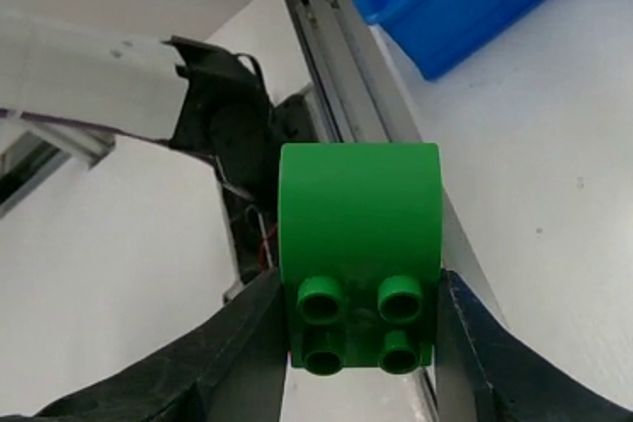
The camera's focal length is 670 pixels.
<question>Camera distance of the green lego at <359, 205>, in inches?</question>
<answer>roughly 5 in</answer>
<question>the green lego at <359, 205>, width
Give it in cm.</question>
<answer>roughly 3 cm</answer>
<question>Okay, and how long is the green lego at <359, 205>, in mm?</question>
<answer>roughly 47 mm</answer>
